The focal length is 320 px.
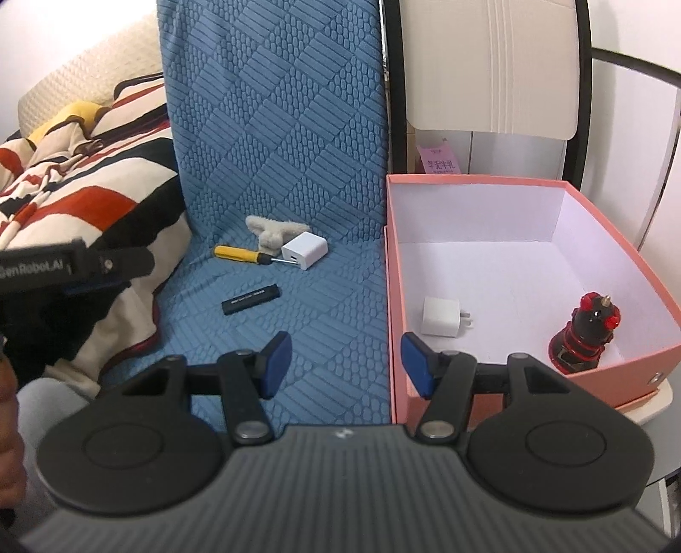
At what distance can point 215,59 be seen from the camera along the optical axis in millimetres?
363

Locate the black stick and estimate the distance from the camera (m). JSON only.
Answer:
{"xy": [251, 300], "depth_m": 0.426}

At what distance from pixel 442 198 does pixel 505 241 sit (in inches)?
5.56

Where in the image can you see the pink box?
(393, 297)

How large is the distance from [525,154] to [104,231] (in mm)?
1001

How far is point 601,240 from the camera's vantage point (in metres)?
0.32

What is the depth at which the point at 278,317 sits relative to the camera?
1.360 feet

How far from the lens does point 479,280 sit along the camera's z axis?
0.42 metres

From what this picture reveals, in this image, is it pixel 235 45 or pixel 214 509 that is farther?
pixel 235 45

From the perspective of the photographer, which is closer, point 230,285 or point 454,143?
point 230,285

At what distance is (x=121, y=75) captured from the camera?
929mm

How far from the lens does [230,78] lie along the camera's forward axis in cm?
38.1

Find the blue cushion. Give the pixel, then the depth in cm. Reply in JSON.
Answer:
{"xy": [289, 141], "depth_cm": 43.0}

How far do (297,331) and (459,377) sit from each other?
33.5 cm

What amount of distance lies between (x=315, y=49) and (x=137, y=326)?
448mm

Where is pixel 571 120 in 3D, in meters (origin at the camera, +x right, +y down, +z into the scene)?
(0.352, -0.228, 0.356)

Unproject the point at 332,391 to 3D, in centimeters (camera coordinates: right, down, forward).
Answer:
(-1.5, 13.7, 32.5)

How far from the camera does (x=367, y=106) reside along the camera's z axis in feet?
1.26

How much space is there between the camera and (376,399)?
314mm
